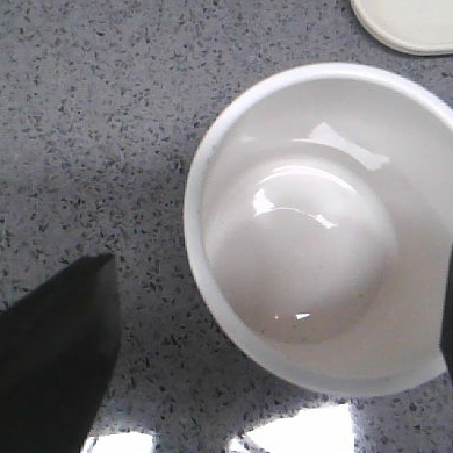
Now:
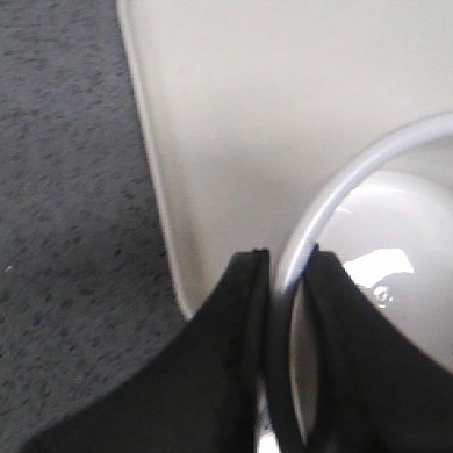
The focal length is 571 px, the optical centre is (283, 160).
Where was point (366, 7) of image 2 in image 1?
out of view
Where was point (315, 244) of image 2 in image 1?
moved
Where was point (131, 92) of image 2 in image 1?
out of view
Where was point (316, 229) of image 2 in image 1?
moved
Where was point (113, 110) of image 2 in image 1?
out of view
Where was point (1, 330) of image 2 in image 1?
[184, 5]
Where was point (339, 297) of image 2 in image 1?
on the gripper
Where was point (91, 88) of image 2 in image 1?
out of view
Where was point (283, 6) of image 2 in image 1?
out of view
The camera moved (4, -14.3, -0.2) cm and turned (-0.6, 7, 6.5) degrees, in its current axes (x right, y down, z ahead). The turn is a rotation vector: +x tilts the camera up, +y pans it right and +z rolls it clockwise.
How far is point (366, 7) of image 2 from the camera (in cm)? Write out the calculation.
Same point in image 1: out of view, so can't triangulate
Estimated depth ≈ 35.6 cm
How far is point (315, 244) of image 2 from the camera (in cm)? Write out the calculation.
Same point in image 1: it moved, so can't triangulate
Estimated depth ≈ 11.2 cm
